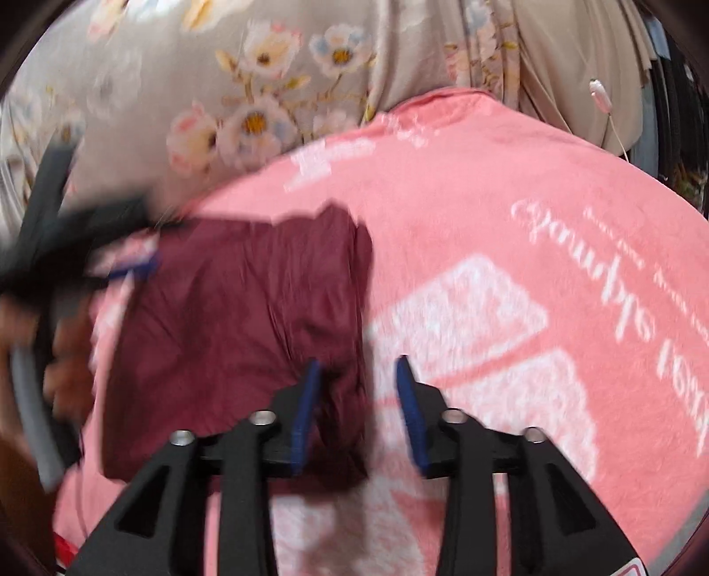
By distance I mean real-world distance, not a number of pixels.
[request] Please estimate how far pixel 561,258 lies from pixel 525,383. Round it.
[reply] around 0.13 metres
[request] distance from camera to pixel 289,193? Round it.
[reply] around 0.48 metres
[request] Pixel 530,409: less than 0.2 metres from camera? True or false?
[reply] true
[request] For this image, determine the depth of pixel 525,383. Round it.
[reply] around 0.14 metres
[request] What's the straight distance from pixel 289,193 over to pixel 412,129? Round it.
[reply] around 0.37 metres
[request] Does pixel 561,258 fall at a range of less than 0.11 metres from the camera? True or false?
[reply] false
[request] Pixel 530,409 to pixel 360,119, how far? Round it.
[reply] around 0.79 metres
[request] Find the depth of pixel 412,129. Round it.
[reply] around 0.59 metres
